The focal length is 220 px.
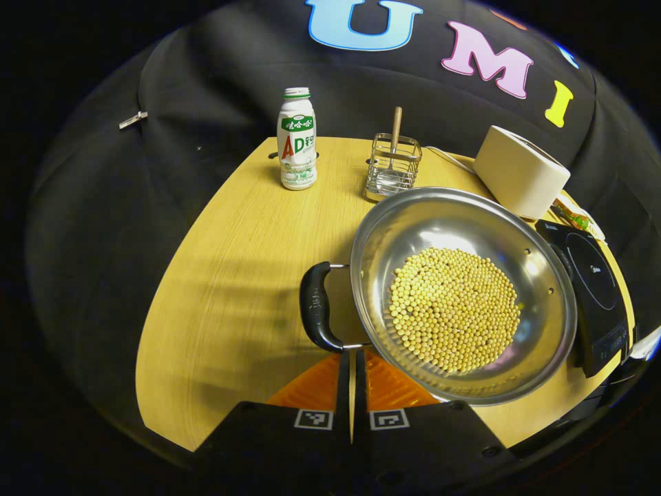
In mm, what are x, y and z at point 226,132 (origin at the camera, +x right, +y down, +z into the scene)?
(-337, -405, 551)

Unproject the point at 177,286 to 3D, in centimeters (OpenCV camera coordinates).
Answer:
(-20.1, 5.4, 23.6)

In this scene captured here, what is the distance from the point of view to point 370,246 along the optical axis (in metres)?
0.213

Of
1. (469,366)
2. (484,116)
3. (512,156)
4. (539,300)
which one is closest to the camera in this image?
(469,366)

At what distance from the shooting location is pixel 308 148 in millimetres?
317

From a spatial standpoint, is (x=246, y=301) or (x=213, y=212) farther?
(x=213, y=212)

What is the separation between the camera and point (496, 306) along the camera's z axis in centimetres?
20.7

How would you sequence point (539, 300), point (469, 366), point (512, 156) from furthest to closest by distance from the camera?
1. point (512, 156)
2. point (539, 300)
3. point (469, 366)

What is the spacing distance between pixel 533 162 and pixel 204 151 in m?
0.882

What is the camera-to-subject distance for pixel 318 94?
0.509m

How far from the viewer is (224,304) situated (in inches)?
8.89

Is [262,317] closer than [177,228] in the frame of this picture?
Yes

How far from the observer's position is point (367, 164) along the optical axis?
454 mm

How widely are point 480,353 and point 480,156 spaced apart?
530 mm

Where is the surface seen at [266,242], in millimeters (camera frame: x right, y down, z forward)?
(-87, -9, 291)

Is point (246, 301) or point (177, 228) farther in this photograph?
point (177, 228)

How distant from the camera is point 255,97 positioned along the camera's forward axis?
478 mm

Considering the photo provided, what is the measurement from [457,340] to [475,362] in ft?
0.122

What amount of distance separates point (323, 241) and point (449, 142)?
668mm

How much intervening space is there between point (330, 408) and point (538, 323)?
0.918ft

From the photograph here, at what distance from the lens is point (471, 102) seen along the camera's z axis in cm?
46.3

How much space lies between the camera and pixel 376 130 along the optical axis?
620 mm

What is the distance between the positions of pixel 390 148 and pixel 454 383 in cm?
40.7
